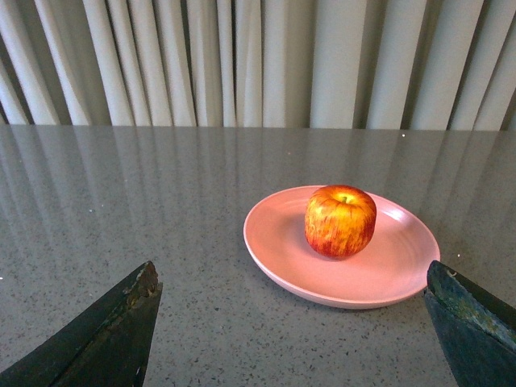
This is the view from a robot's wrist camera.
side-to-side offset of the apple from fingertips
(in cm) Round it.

7 cm right or so.

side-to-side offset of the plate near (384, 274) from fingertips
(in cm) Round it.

11 cm right or so.

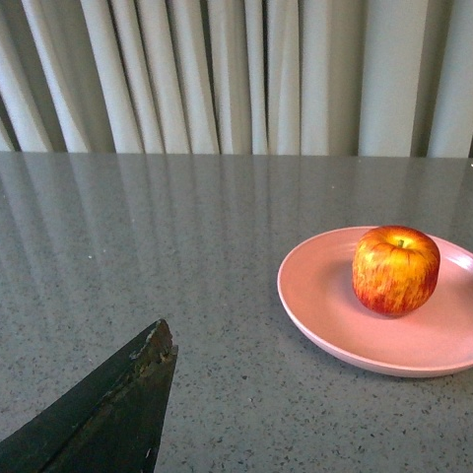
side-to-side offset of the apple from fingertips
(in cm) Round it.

7 cm right or so.

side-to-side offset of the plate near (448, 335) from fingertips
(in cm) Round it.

11 cm right or so.

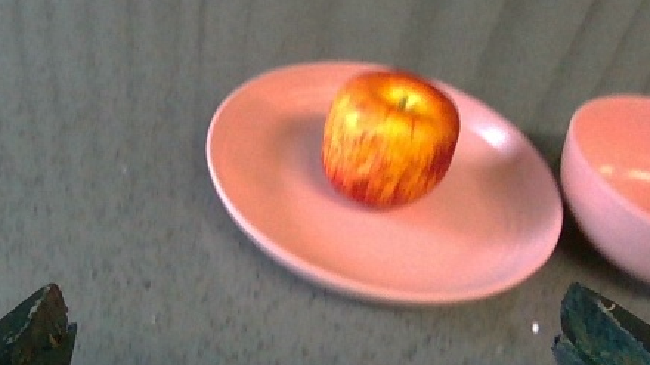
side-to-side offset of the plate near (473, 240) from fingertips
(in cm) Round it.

11 cm right or so.

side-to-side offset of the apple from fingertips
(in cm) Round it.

6 cm right or so.

